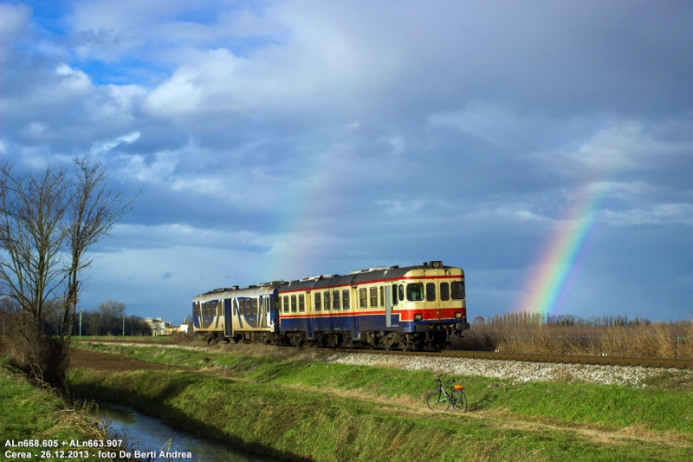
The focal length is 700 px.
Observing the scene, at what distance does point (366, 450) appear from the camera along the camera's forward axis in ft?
52.5

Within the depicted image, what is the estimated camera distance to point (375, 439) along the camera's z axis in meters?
16.0

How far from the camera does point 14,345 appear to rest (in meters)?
23.2

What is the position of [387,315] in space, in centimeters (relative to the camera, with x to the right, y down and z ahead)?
(169, 346, 2895)

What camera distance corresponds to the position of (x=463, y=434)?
14.5m

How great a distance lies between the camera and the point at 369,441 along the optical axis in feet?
53.0

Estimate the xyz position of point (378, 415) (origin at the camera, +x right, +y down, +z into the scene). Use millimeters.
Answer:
(818, 4648, 17719)

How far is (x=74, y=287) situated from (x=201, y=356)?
1920cm

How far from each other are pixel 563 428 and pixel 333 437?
5.42m

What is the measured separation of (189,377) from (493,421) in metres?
16.7

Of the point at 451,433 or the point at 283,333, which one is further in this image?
the point at 283,333

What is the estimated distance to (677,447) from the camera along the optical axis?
512 inches

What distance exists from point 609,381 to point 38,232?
17120mm

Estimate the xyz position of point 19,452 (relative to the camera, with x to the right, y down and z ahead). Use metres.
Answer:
(-5.26, 3.55, 11.30)

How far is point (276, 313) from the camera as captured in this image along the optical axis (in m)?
40.8

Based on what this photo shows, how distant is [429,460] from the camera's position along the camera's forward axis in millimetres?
14289

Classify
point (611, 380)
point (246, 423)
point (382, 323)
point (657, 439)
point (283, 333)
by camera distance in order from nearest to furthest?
point (657, 439)
point (611, 380)
point (246, 423)
point (382, 323)
point (283, 333)

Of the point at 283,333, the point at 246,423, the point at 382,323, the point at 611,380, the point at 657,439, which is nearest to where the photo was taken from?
the point at 657,439

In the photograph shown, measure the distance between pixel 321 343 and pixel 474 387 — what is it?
1692 cm

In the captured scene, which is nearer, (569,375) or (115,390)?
(569,375)

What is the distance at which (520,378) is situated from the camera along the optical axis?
771 inches

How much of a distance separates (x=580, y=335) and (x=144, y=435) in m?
20.5

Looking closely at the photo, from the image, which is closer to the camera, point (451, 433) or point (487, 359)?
point (451, 433)
